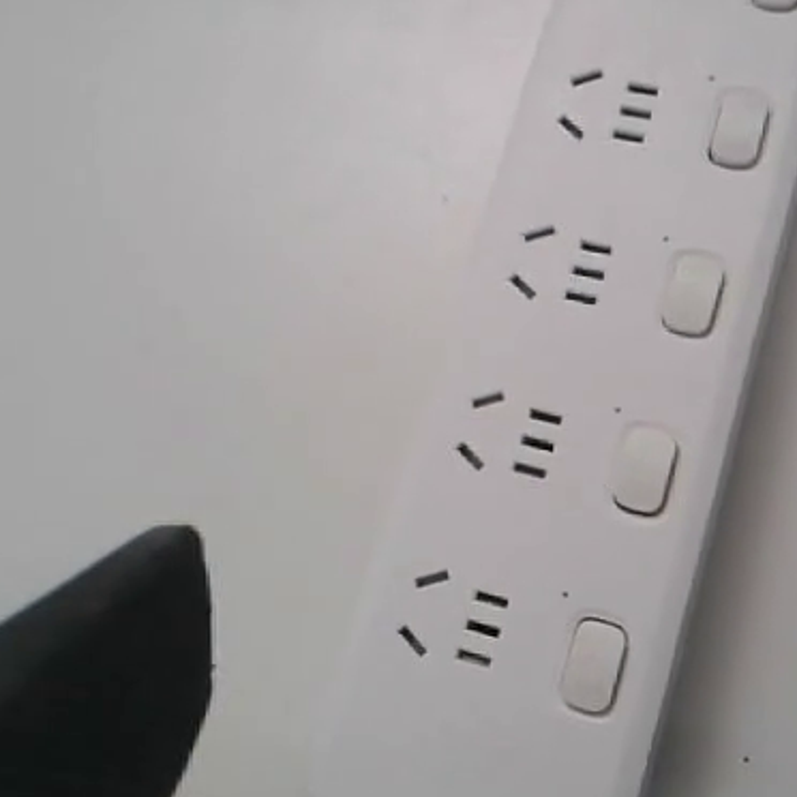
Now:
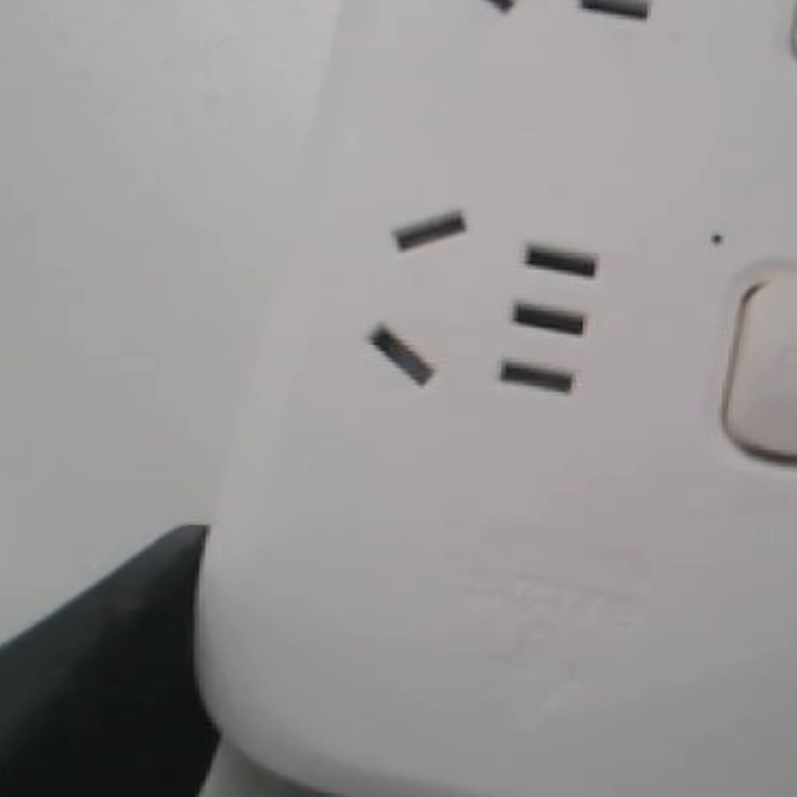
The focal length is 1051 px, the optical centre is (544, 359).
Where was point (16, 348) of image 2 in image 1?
[290, 552]
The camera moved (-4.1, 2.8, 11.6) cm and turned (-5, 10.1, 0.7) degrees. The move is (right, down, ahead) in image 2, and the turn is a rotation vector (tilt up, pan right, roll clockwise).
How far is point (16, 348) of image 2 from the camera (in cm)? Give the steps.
In image 1: (290, 552)
Lens distortion: small
Without the rotation = (290, 552) rotated by (5, -10.1, -0.7) degrees = (90, 471)
Shift in y = 471 - 348 = 123 px
Pixels from centre = 471 - 359 = 112 px
Depth = (focal length * move down - pixels from centre * move ahead) / shift = (1051 * 2.8 - 112 * 11.6) / 123 = (2942.8 - 1299.2) / 123 = 1643.6 / 123 = 13.4 cm
